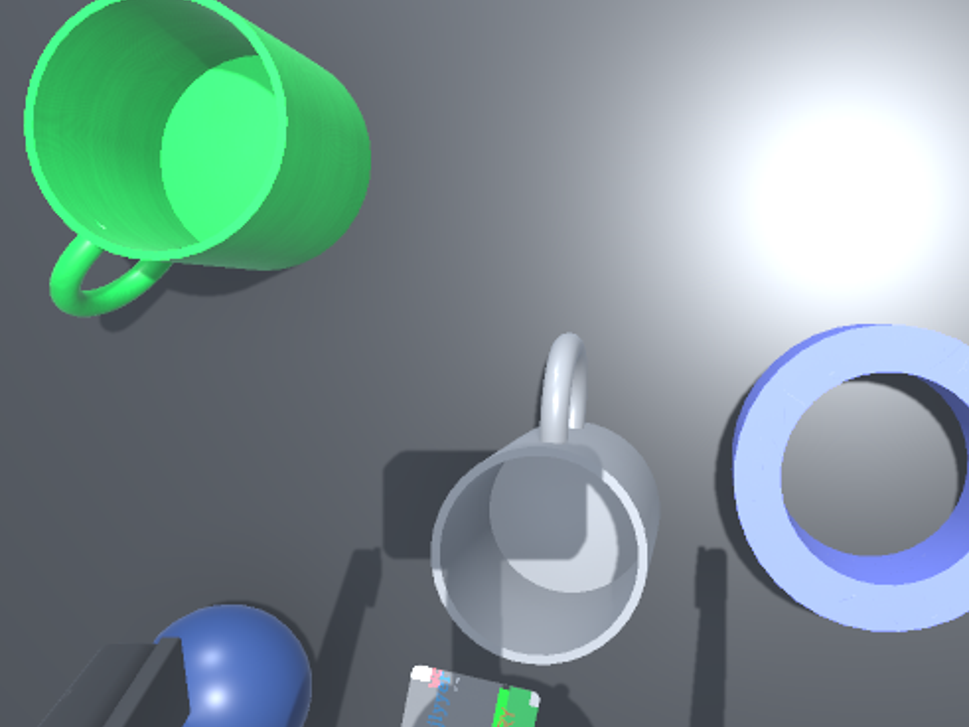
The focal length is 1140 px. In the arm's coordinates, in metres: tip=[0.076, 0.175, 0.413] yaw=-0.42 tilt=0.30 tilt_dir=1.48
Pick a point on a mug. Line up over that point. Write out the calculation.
Mug: pixel (549, 530)
Going straight down, the gripper lands at: (685, 418)
Offset right in the image ≈ -0.056 m
Offset up in the image ≈ -0.045 m
Image right, in the arm's axes = (cos(yaw), sin(yaw)) = (cos(-0.42), sin(-0.42)) = (0.913, -0.408)
Image up, in the arm's axes = (-sin(yaw), cos(yaw)) = (0.408, 0.913)
Move = offset right × image right + offset up × image up = -0.056 × (0.913, -0.408) + (-0.045) × (0.408, 0.913) = (-0.069, -0.018) m
Goal = tip + move = (0.076, 0.175) + (-0.069, -0.018) = (0.007, 0.157) m
Distance to move = √((-0.069)² + (-0.018)²) = 0.071 m
Lined up already (within 0.02 m)? 0.071 ≥ 0.02, so no
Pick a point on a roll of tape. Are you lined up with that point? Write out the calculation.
Roll of tape: pixel (948, 554)
Going straight down, the gripper lands at: (685, 418)
Offset right in the image ≈ 0.096 m
Offset up in the image ≈ -0.046 m
Image right, in the arm's axes = (cos(yaw), sin(yaw)) = (cos(-0.42), sin(-0.42)) = (0.913, -0.408)
Image up, in the arm's axes = (-sin(yaw), cos(yaw)) = (0.408, 0.913)
Move = offset right × image right + offset up × image up = 0.096 × (0.913, -0.408) + (-0.046) × (0.408, 0.913) = (0.069, -0.081) m
Goal = tip + move = (0.076, 0.175) + (0.069, -0.081) = (0.145, 0.094) m
Distance to move = √(0.069² + (-0.081)²) = 0.106 m
Lined up (within 0.02 m)? 0.106 ≥ 0.02, so no
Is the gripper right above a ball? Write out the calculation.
Ball: pixel (237, 694)
Going straight down, the gripper lands at: (685, 418)
Offset right in the image ≈ -0.162 m
Offset up in the image ≈ -0.095 m
Image right, in the arm's axes = (cos(yaw), sin(yaw)) = (cos(-0.42), sin(-0.42)) = (0.913, -0.408)
Image up, in the arm's axes = (-sin(yaw), cos(yaw)) = (0.408, 0.913)
Move = offset right × image right + offset up × image up = -0.162 × (0.913, -0.408) + (-0.095) × (0.408, 0.913) = (-0.187, -0.021) m
Goal = tip + move = (0.076, 0.175) + (-0.187, -0.021) = (-0.111, 0.154) m
Distance to move = √((-0.187)² + (-0.021)²) = 0.188 m
Lined up (within 0.02 m)? 0.188 ≥ 0.02, so no
